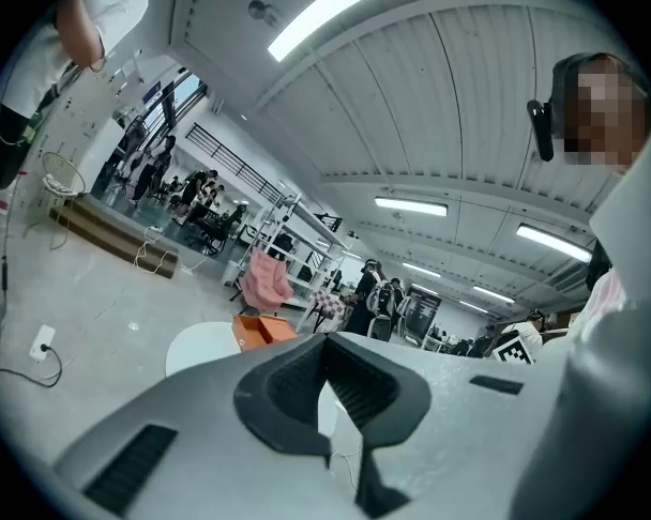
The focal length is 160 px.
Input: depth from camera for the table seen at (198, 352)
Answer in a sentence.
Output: The table seen at (198, 352) is at a depth of 34cm.
